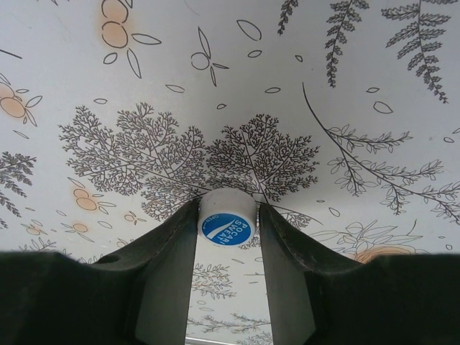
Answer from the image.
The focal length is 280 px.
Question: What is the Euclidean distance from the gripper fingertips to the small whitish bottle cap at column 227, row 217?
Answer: approx. 1.5 cm

